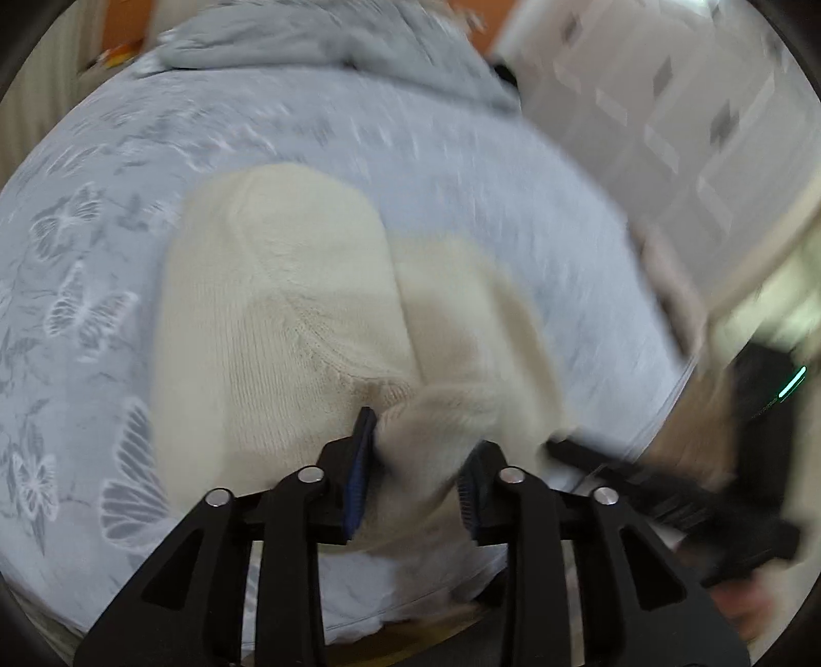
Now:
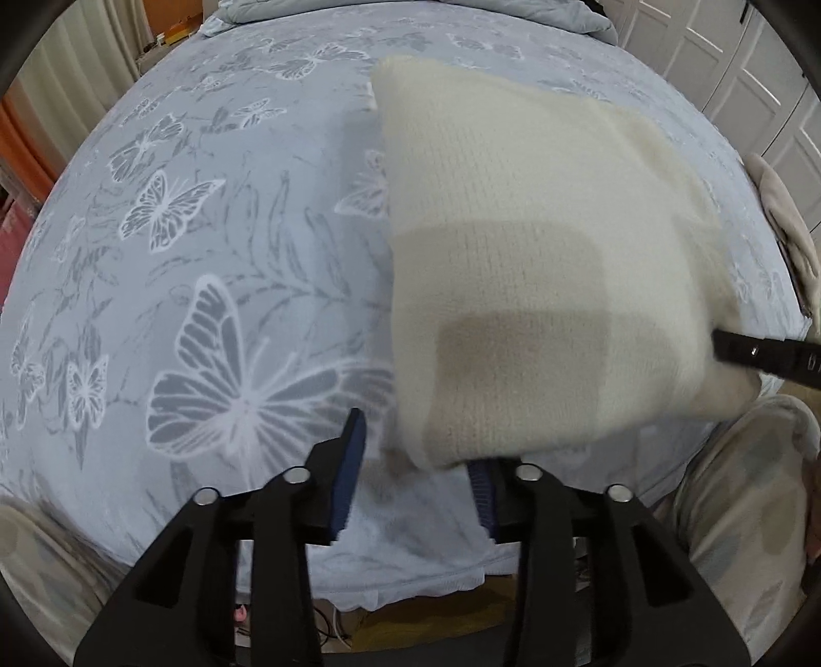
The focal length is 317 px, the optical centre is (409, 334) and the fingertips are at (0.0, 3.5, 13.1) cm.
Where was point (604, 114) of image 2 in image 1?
[458, 246]
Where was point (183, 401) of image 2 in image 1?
[130, 507]
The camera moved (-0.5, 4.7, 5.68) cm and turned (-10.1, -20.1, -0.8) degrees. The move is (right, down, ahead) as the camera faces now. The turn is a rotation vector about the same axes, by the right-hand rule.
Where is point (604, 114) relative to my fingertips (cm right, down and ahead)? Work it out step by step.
Same point in image 1: (458, 246)
Lens distortion: too large to triangulate
Estimated depth ≈ 16.9 cm
Right of the camera ≈ 15.4 cm
Down from the camera ≈ -17.4 cm
Offset = (right, down, depth) - fingertips = (15.4, -17.4, 16.9) - (0.0, 3.5, 13.1) = (15.4, -20.9, 3.8) cm
Between the fingers? no
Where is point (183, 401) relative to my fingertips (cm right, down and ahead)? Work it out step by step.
Same point in image 1: (130, 507)
Lens distortion: too large to triangulate
Estimated depth ≈ 14.2 cm
Right of the camera ≈ -12.7 cm
Down from the camera ≈ 3.8 cm
Offset = (right, down, depth) - fingertips = (-12.7, 3.8, 14.2) - (0.0, 3.5, 13.1) = (-12.7, 0.3, 1.1) cm
Between the fingers? no
